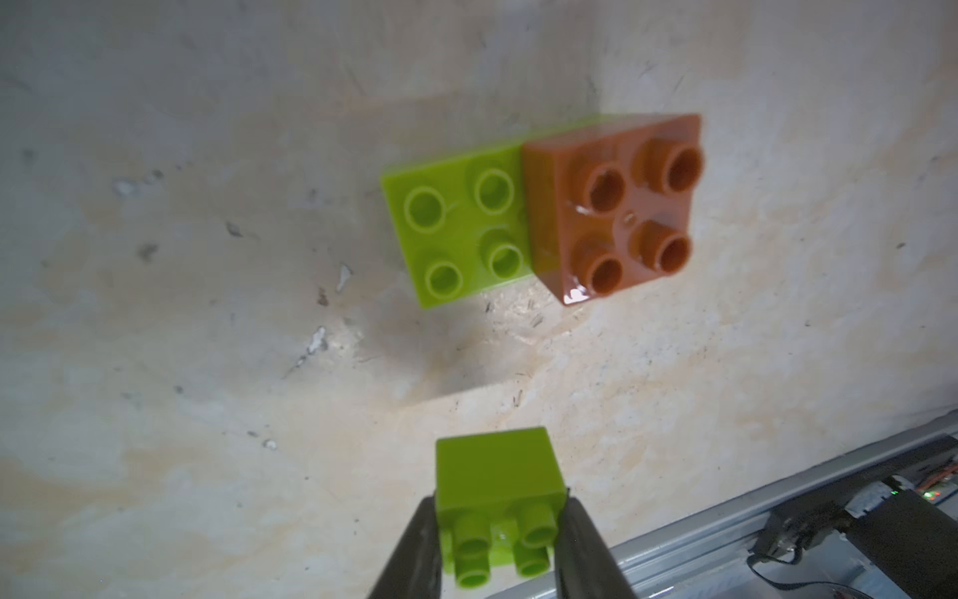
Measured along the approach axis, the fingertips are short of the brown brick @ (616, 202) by 6 mm.
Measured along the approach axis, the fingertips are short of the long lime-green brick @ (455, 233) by 17 mm.
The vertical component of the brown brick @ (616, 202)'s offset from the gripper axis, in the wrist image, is 77 mm up.
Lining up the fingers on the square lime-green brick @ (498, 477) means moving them 2 mm right and 16 mm up.
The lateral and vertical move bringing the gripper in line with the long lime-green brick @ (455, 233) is 8 mm left and 68 mm up.
